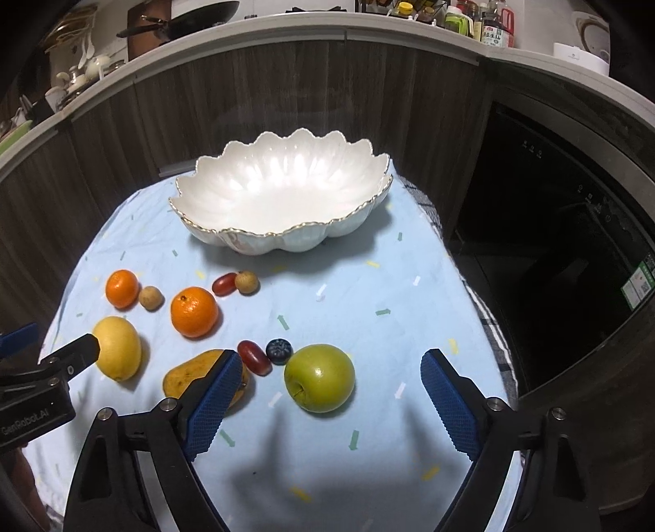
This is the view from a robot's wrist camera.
As the crow flies, the white scalloped bowl located at <283, 192> to the blueberry located at <279, 350> is 10.1 inches.
Between the point at <161, 98> and the green apple located at <319, 378>, the one that comes first in depth is the green apple located at <319, 378>.
The difference in camera distance, the white scalloped bowl located at <283, 192> minus the blueberry located at <279, 350>, is 6.7 inches.
